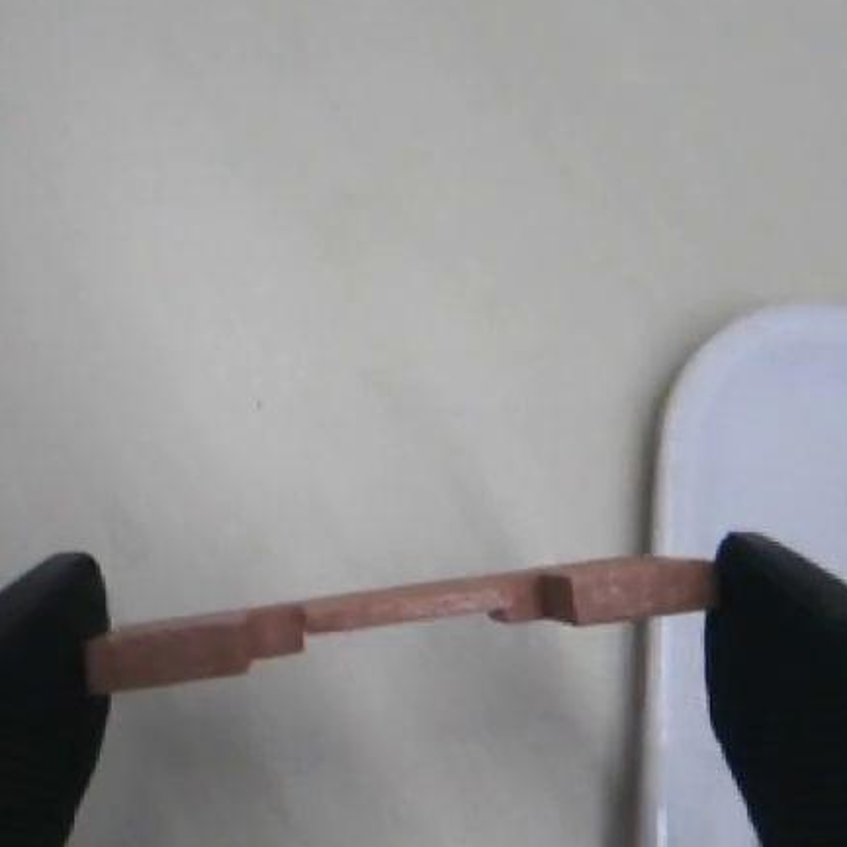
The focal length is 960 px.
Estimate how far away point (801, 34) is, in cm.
22.3
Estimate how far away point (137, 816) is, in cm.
17.0
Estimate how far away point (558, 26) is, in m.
0.21
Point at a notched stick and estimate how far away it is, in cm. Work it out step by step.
Position in the image: (401, 607)
Edges: (86, 663), (710, 576)
Size in the image = sqrt((710 - 86)^2 + (663 - 576)^2) = 630 px
Physical size: about 7.2 cm
Distance from the camera = focal length * physical size / size in the image = 960 * 7.2 / 630 = 11.0 cm
